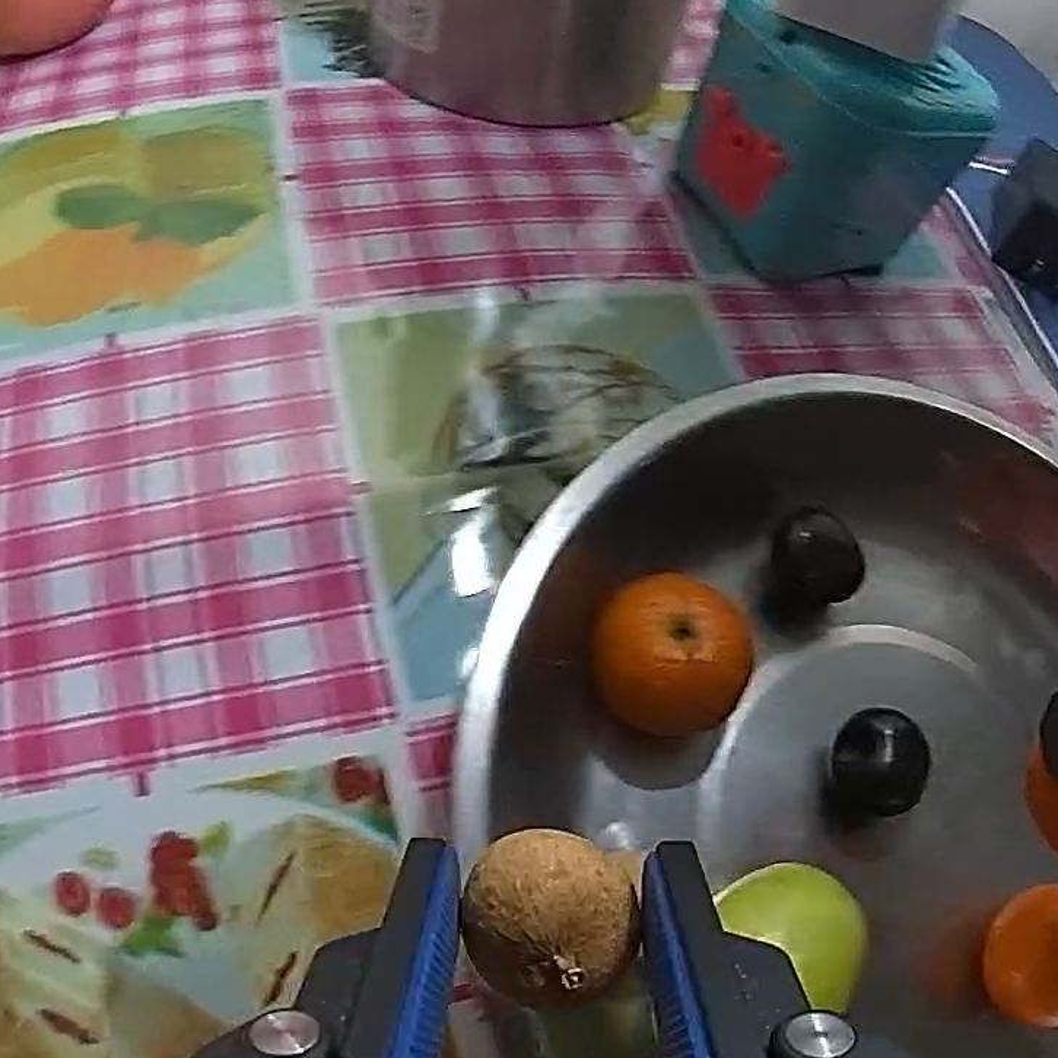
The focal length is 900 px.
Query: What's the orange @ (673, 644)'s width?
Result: 1.4 inches
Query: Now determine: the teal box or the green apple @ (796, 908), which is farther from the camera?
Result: the teal box
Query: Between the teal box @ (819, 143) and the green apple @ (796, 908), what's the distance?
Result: 8.1 inches
